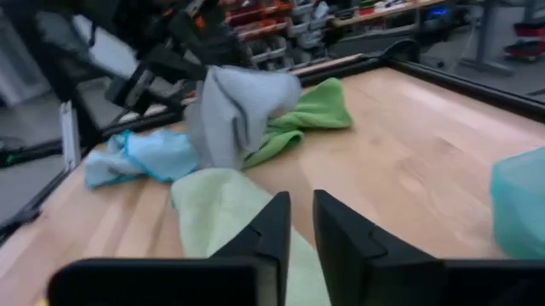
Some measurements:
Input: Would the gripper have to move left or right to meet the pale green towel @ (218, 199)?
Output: Left
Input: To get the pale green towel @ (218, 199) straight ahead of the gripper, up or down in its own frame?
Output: Down
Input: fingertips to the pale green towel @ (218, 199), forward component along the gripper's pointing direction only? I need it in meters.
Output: 0.186m
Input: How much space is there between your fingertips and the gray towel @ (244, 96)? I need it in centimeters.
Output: 18.4cm
